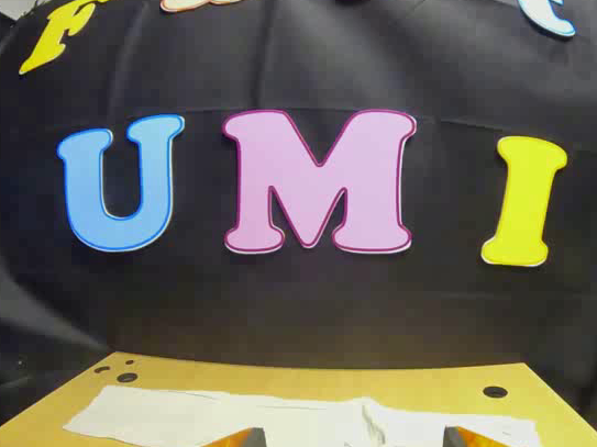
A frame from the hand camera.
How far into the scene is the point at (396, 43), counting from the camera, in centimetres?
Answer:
about 60.5 centimetres
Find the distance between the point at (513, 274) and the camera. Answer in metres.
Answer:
about 0.655 metres
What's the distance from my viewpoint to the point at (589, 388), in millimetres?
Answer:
about 651 millimetres
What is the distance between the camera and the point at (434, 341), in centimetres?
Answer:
about 69.5 centimetres
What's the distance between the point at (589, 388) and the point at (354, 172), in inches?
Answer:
about 38.2 inches
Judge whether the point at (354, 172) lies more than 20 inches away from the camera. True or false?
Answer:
true
